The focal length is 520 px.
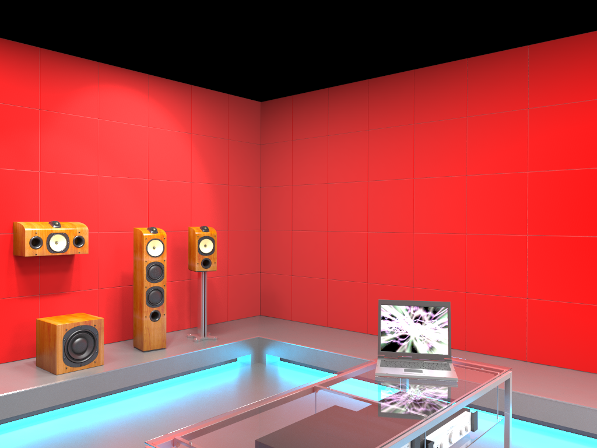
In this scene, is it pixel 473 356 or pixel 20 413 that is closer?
pixel 20 413

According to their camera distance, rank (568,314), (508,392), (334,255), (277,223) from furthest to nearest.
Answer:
1. (277,223)
2. (334,255)
3. (568,314)
4. (508,392)

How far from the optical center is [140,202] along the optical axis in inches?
192

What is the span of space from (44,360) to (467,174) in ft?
12.0

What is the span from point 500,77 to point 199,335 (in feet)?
11.4

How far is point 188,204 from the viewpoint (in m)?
5.29

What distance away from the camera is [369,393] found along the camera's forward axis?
6.55 feet

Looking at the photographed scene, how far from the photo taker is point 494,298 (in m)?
4.26

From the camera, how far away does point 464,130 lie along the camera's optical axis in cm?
443

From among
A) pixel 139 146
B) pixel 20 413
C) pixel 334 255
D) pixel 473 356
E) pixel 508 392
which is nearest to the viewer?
pixel 508 392

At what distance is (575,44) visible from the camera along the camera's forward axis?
3855mm

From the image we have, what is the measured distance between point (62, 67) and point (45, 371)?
2441mm

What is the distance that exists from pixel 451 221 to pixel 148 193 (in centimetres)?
281

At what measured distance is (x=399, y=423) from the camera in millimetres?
1698

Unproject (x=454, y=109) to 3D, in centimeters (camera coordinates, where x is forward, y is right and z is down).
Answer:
(448, 135, -99)

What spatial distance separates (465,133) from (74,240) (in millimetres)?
3453

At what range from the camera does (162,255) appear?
14.5ft

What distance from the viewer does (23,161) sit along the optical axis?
161 inches

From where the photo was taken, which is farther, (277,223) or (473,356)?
(277,223)

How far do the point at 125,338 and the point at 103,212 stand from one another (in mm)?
1173

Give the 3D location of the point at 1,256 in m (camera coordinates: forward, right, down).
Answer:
(3.97, -2.28, 0.25)

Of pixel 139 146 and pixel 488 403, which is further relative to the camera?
pixel 139 146

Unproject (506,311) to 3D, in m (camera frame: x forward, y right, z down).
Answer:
(4.19, 1.69, 0.71)
